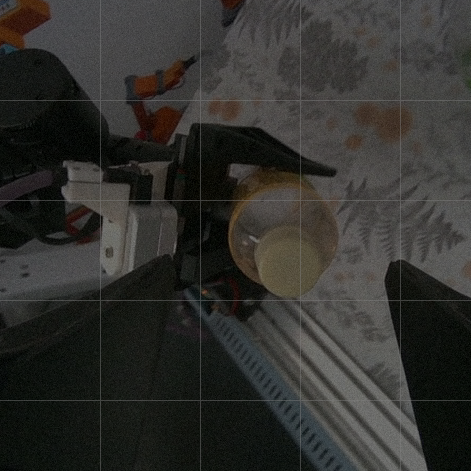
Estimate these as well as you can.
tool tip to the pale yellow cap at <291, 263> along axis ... 26mm
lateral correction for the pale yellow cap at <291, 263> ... right: 5mm
